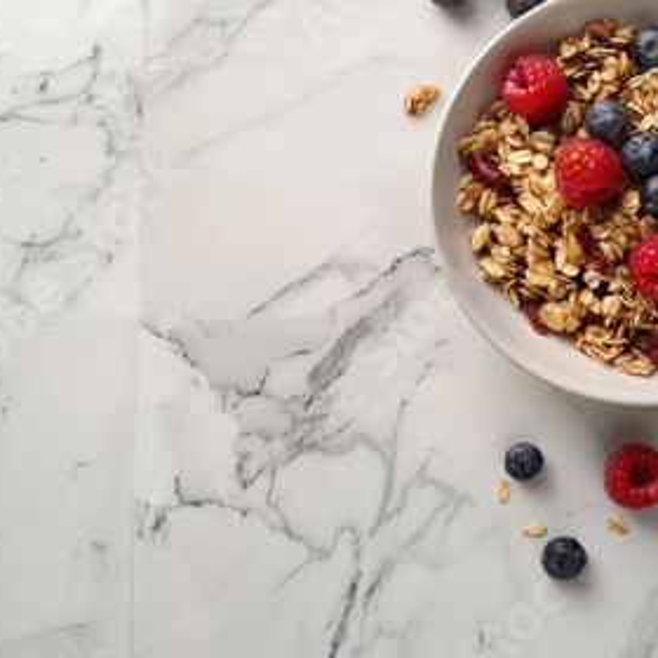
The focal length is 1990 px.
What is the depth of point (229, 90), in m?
0.686
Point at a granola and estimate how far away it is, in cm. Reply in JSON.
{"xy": [602, 236], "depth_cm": 64.0}
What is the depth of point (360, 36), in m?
0.683
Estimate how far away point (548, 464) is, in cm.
67.9
